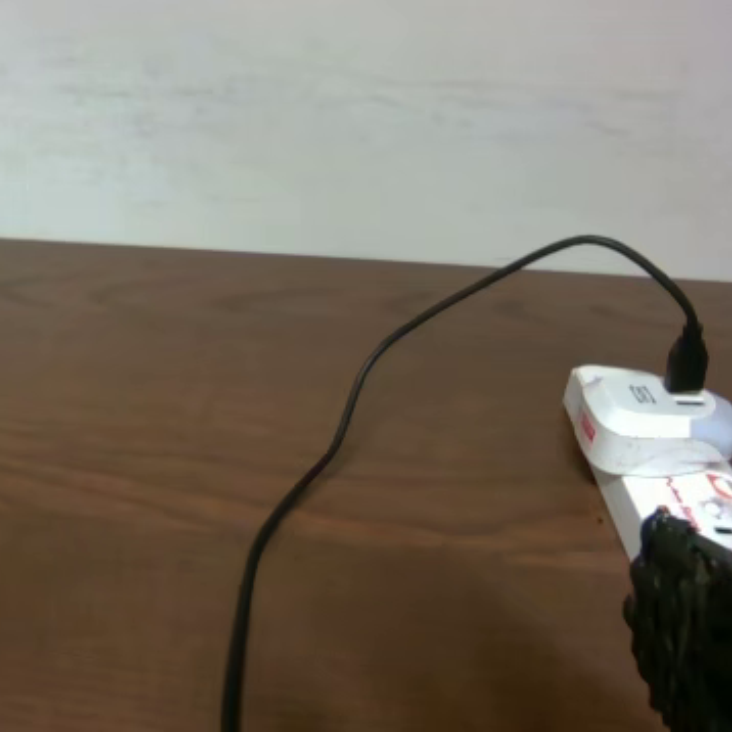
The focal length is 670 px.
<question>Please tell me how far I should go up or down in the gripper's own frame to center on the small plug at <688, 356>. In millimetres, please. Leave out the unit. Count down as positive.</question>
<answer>63</answer>
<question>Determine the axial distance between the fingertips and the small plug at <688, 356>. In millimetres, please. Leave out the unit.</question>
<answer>229</answer>
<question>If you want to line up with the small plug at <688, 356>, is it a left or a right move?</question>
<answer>right</answer>
